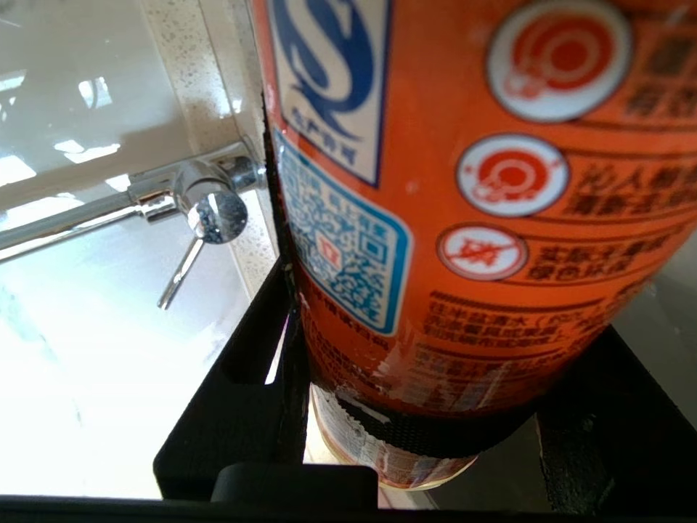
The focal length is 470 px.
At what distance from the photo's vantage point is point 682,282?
0.334 m

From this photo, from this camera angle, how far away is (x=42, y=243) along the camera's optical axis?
15.94 inches

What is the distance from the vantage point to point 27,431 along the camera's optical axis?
1.751 feet

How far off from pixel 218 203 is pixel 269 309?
0.299m

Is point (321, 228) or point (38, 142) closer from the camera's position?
point (321, 228)

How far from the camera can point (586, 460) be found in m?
0.081

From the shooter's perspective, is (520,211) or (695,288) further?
(695,288)

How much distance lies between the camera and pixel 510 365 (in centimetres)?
7.3

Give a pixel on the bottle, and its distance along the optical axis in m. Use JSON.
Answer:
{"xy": [487, 181], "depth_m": 0.049}

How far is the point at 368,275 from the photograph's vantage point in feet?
0.214

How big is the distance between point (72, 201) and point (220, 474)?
1.496 ft

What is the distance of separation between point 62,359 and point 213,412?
524mm

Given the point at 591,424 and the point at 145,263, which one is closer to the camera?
the point at 591,424

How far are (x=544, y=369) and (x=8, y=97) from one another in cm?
46.5

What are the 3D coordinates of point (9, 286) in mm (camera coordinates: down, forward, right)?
(24, 458, -319)

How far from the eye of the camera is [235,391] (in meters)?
0.086

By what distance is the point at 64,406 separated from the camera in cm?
54.3

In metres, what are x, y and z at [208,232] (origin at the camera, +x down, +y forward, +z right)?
(-0.023, 0.386, -0.112)
